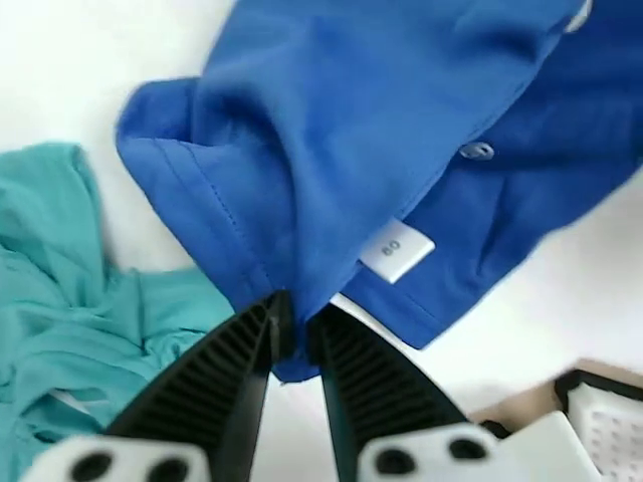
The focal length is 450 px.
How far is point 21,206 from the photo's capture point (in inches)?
8.09

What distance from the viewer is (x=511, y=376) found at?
0.781ft

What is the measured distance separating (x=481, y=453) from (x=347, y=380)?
0.097 ft

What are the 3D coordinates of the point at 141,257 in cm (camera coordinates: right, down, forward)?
(-8.9, 0.7, 22.7)

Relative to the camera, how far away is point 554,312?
22.4 centimetres

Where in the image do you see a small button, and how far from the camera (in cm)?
[478,151], 19.3 cm

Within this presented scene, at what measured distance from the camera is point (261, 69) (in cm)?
17.1

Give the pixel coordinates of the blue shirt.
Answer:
[402,131]

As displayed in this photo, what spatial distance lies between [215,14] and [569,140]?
6.06 inches

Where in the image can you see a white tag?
(395,248)

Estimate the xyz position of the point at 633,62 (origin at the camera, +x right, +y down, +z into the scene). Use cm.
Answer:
(12.1, -7.0, 17.5)

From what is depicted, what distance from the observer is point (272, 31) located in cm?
17.8

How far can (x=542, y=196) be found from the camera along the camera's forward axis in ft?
0.647

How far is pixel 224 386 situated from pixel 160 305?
0.147 m

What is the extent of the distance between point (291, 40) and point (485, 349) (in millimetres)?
174

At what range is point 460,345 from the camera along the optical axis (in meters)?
0.234

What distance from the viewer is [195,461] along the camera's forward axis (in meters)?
0.071

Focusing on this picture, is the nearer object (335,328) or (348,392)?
(348,392)

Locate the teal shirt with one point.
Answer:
[60, 312]

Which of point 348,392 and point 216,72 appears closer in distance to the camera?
point 348,392
